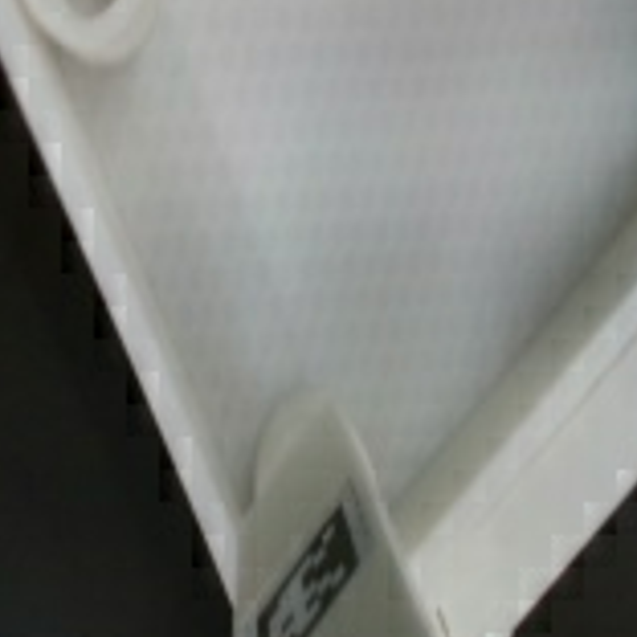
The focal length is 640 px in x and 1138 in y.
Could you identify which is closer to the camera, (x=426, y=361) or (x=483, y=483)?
(x=483, y=483)

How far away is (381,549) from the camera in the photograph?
4.02 inches

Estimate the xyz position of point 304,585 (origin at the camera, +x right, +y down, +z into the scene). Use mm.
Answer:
(-2, 24, 100)

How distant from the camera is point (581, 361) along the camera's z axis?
0.579ft

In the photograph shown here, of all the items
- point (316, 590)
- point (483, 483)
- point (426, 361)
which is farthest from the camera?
point (426, 361)

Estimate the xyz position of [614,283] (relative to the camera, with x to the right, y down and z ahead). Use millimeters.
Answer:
(85, -6, 186)

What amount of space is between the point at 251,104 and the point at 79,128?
46 millimetres

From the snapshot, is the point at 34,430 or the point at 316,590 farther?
the point at 34,430

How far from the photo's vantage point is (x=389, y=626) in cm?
9.1

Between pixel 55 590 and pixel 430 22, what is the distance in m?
0.143

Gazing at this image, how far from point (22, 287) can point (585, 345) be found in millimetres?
156

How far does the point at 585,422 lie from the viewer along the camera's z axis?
17.8cm

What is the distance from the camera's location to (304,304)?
190 millimetres

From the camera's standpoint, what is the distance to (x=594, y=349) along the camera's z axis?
0.580 feet

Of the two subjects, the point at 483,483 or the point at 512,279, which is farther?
the point at 512,279

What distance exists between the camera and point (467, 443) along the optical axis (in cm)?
18.9

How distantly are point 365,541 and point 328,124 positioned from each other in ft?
0.332

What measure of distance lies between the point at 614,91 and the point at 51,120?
0.159m

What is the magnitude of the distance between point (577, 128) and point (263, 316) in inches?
3.96

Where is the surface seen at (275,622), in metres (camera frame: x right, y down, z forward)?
(-0.007, 0.027, 0.102)

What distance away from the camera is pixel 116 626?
0.627 ft

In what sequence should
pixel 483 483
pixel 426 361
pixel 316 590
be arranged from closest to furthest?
pixel 316 590, pixel 483 483, pixel 426 361

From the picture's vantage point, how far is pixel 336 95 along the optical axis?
0.187m
